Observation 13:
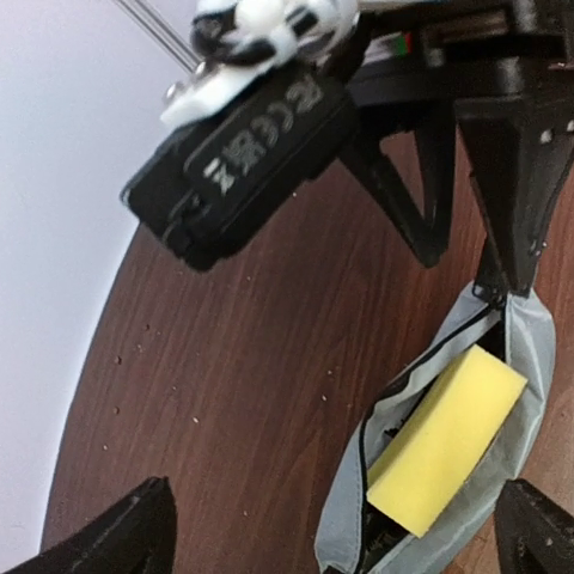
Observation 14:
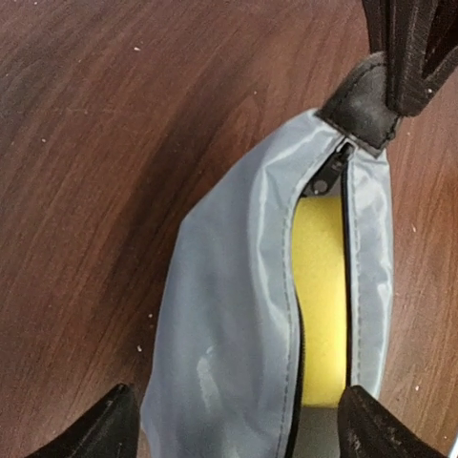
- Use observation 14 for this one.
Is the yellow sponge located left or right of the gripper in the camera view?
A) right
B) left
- A
